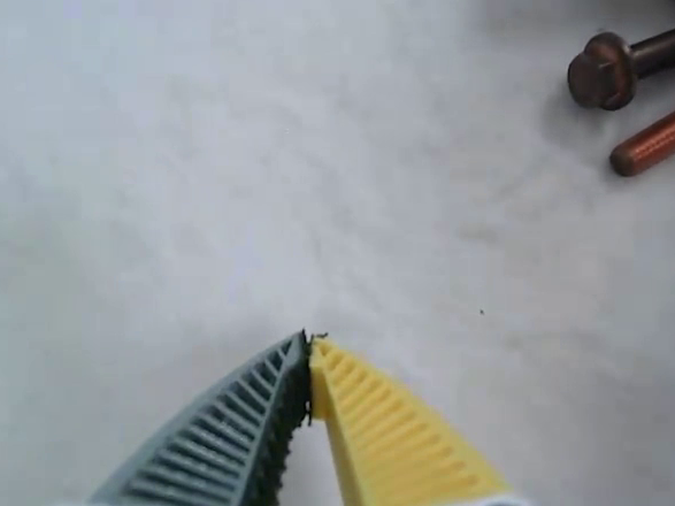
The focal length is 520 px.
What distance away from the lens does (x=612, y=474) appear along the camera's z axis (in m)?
0.131

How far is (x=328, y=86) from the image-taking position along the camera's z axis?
0.184 meters

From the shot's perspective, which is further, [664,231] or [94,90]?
[94,90]

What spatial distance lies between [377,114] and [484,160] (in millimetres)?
40

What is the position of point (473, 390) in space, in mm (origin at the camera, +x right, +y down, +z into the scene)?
(38, 38, 144)

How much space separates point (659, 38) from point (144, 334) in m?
0.183

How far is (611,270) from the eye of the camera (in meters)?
0.146

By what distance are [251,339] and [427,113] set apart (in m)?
0.093

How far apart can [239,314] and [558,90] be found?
0.122 meters

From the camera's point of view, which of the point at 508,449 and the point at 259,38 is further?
the point at 259,38

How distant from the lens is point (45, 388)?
0.177m

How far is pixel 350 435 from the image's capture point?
97 mm

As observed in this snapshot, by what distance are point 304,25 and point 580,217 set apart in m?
0.119

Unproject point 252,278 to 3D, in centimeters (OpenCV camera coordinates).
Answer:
(-2.8, 0.9, 17.1)

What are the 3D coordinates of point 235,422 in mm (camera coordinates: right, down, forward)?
(-19, 31, 96)

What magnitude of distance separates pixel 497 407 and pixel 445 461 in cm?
5.9

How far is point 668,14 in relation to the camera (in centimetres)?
16.1

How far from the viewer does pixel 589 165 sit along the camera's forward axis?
0.509 ft

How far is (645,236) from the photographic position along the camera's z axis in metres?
0.147

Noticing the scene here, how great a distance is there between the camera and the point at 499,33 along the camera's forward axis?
171mm

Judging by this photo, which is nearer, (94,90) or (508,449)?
(508,449)
